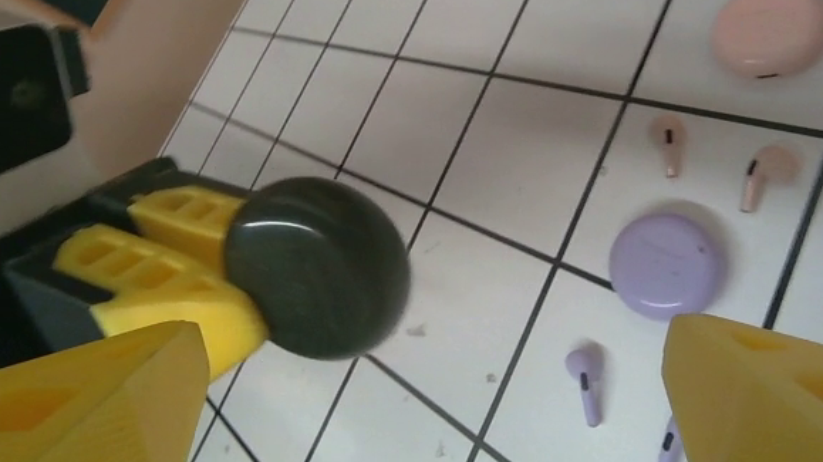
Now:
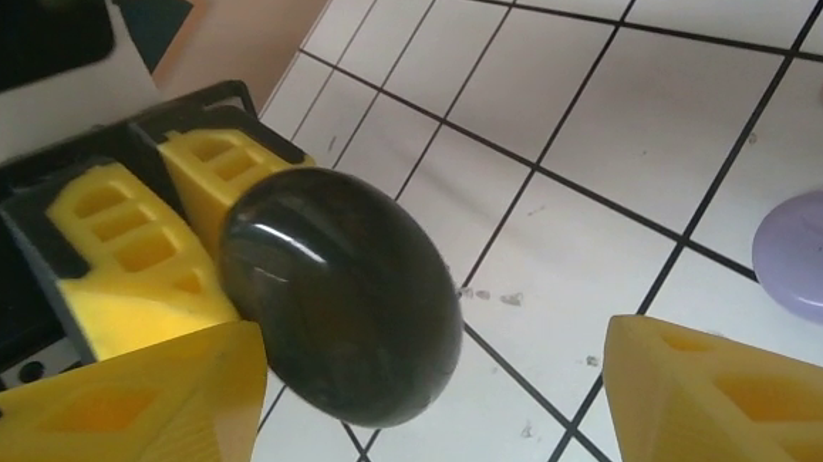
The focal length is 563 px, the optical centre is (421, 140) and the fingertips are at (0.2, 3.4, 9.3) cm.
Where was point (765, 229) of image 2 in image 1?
[616, 248]
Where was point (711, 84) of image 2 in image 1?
[568, 126]
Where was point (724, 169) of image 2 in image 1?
[583, 199]
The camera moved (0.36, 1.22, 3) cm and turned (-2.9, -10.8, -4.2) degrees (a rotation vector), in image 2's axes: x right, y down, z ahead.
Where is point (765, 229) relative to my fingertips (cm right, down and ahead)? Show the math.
Same point in image 1: (616, 248)
Lens distortion: small, but the shift is too small to rely on once the turn is undone
Depth: about 21.8 cm
Right of the camera: about 13.5 cm
Down from the camera: about 3.5 cm
Offset = (right, down, depth) - fingertips = (13.5, 3.5, 21.8) - (0.2, 3.4, 9.3) = (13.3, 0.1, 12.5) cm
Between the fingers? no
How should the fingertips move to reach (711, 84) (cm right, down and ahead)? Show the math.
Same point in image 1: (568, 126)
Lens distortion: small
Without the rotation = (568, 126) rotated by (2.9, 10.8, 4.2) degrees = (691, 111)
Disparity in y = 111 - 84 = 27 px
Pixels from centre = 111 - 140 = -29 px
Depth = (focal length * move down - pixels from centre * move ahead) / disparity = (563 * 1.22 - (-29) * 3) / 27 = (686.86 - (-87)) / 27 = 773.86 / 27 = 28.7 cm
Right of the camera = (x - centre x) * depth / focal length = (711 - 421) * 28.7 / 563 = 14.8 cm
Down from the camera = (y - centre y) * depth / focal length = (84 - 140) * 28.7 / 563 = -2.9 cm
Offset = (right, down, depth) - fingertips = (14.8, -2.9, 28.7) - (0.2, 3.4, 9.3) = (14.6, -6.3, 19.4) cm
Between the fingers? no
